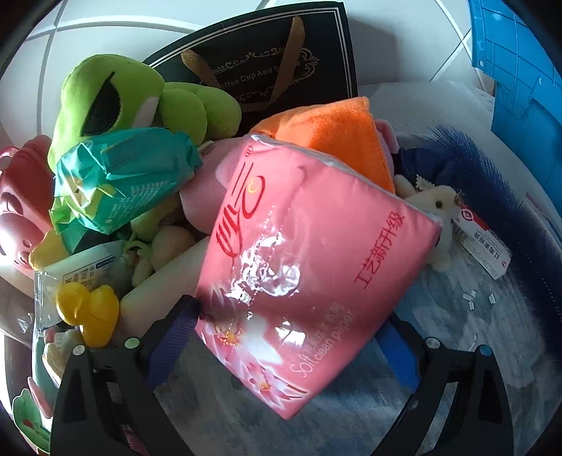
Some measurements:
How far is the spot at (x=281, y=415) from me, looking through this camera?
Measured from the camera, the spot at (x=281, y=415) is 0.082 metres away.
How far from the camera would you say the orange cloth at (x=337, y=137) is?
The orange cloth at (x=337, y=137) is at a depth of 0.115 metres.
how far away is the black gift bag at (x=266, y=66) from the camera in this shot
From the viewpoint of this photo, the black gift bag at (x=266, y=66) is 0.206 metres away.
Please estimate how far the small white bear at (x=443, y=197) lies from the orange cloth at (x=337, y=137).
The real-world distance between the small white bear at (x=443, y=197) and the orange cloth at (x=337, y=137) is approximately 0.084 metres.
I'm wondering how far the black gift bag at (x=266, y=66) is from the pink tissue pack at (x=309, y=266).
The real-world distance between the pink tissue pack at (x=309, y=266) and the black gift bag at (x=266, y=66) is approximately 0.262 metres.
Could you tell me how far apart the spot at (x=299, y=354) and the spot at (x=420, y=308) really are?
Going straight from the spot at (x=299, y=354) to the spot at (x=420, y=308) covers 0.105 metres.
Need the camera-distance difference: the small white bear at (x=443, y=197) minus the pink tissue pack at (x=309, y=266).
How much farther the small white bear at (x=443, y=197) is than the pink tissue pack at (x=309, y=266) from the camera: 0.047 metres.
